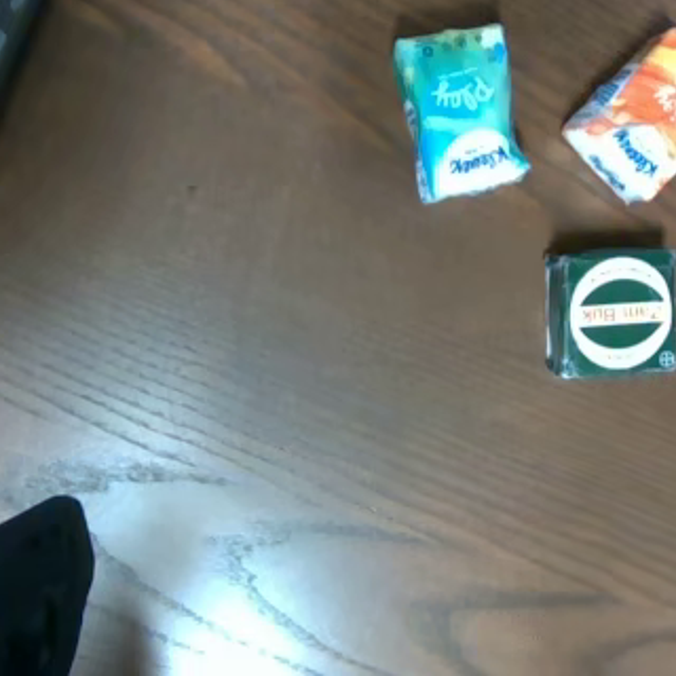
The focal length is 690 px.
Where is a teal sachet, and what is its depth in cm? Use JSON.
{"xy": [459, 110], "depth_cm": 31.3}
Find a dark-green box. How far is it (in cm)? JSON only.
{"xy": [613, 311], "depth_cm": 34.2}
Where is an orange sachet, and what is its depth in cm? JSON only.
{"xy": [651, 110], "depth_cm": 33.3}
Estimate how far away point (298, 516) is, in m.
0.346
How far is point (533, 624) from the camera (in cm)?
37.3
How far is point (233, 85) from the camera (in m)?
0.327
